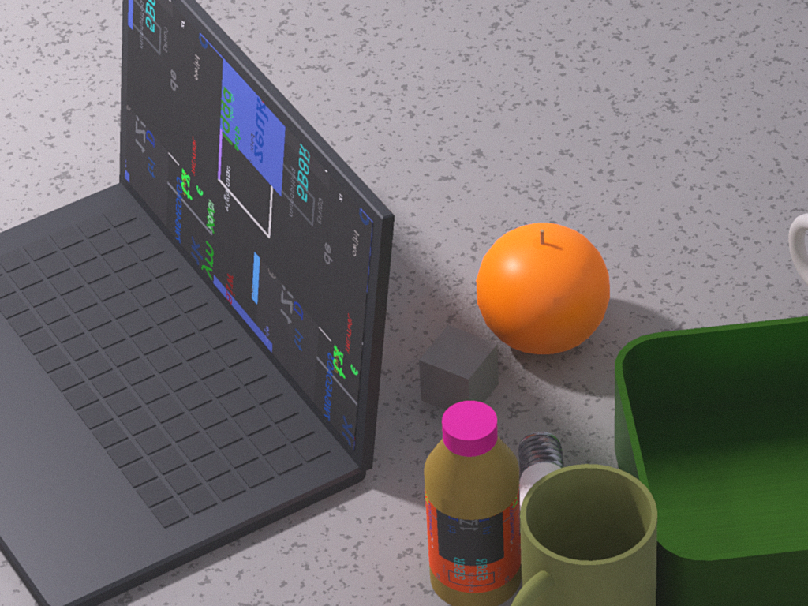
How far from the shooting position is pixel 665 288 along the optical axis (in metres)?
1.979

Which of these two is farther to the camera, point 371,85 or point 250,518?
point 371,85

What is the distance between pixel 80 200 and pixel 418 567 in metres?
0.381

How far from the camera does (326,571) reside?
1.820m

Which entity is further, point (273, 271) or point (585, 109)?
point (585, 109)

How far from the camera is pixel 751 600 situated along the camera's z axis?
175.5cm

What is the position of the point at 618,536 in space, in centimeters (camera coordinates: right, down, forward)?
(11.9, 13.0, 176.3)

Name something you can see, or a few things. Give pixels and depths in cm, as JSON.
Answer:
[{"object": "laptop", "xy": [187, 327], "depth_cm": 195.3}, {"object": "block", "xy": [458, 368], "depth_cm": 188.6}]

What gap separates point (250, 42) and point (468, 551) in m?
0.540

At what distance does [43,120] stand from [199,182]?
219 millimetres

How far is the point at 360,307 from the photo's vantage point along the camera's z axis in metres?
1.797

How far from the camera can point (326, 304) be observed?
1.836 m

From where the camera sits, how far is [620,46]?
215.3cm

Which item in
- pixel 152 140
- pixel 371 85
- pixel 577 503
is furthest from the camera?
pixel 371 85

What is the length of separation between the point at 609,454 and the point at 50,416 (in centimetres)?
33.6

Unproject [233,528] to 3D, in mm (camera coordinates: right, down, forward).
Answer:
(-98, 130, 1833)

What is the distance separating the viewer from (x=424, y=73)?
7.025 feet

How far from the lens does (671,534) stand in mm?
1826
